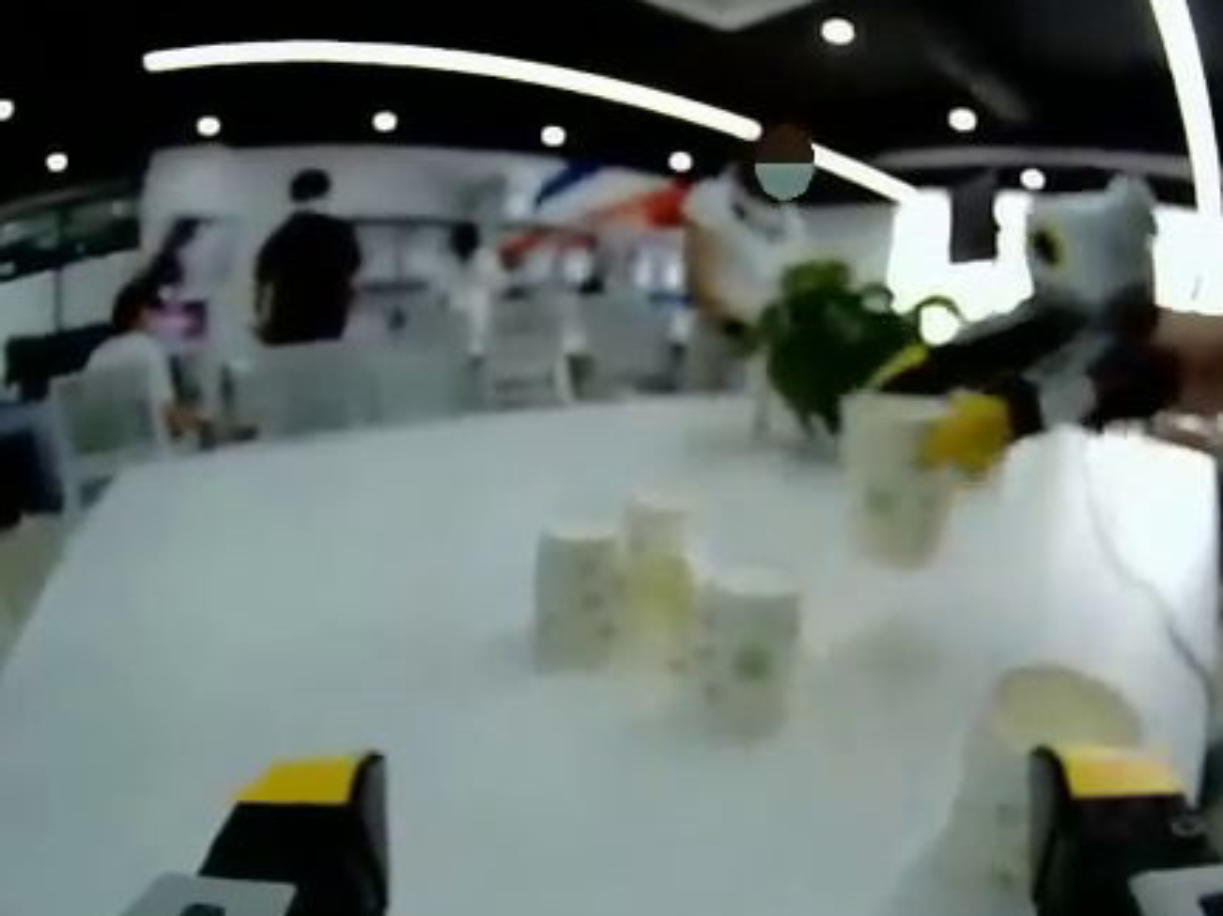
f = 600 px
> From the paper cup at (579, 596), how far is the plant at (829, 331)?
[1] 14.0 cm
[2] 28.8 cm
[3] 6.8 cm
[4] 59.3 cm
[4]
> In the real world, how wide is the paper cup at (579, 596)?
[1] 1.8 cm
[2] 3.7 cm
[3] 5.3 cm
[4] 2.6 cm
[3]
